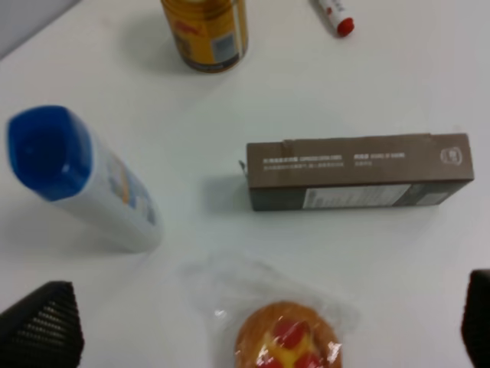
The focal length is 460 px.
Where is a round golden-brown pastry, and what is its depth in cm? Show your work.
Position in the image: (285, 335)
Opposite edges: (238, 334), (334, 334)
Size in the image = 334 - 238 = 96 px
Actual size ≈ 6.3 cm
Depth = focal length * actual size / size in the image = 460 * 6.3 / 96 = 30.2 cm
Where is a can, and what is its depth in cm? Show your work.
Position in the image: (210, 31)
Opposite edges: (174, 36), (247, 36)
Size in the image = 247 - 174 = 73 px
Actual size ≈ 6.0 cm
Depth = focal length * actual size / size in the image = 460 * 6.0 / 73 = 37.8 cm
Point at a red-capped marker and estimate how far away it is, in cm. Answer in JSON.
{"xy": [342, 23], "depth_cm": 39.3}
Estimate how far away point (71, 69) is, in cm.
40.5
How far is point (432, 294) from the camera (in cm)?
32.5
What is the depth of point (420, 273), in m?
0.330
